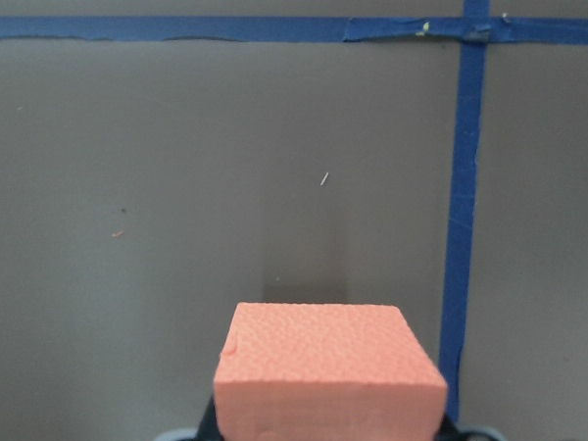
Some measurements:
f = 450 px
the block from gripper fingertips - 5 cm
